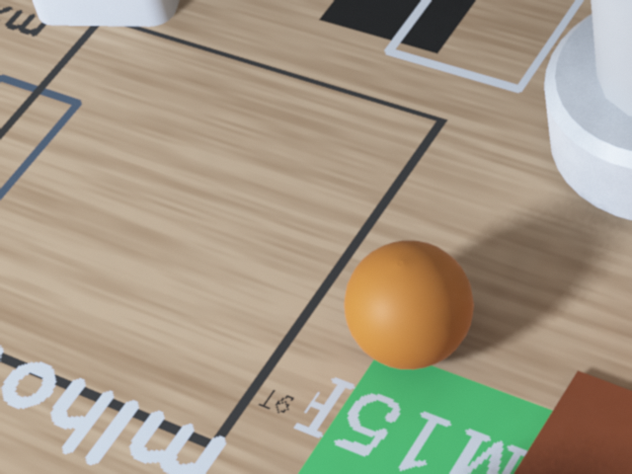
Measure how far the ball at pixel 409,304 and the surface at 358,314 are from each other.
=> 1.8 centimeters
is the camera less than 200 centimeters away from the surface at 5,1
True or false?
=> true
How far away does the surface at 358,314 sit from the point where this was shot?
=> 61.3 centimeters
Estimate how far from the lens the ball at pixel 409,304 is.
=> 60.5 centimeters
What's the camera depth reading for the surface at 191,278?
=> 67.8 centimeters
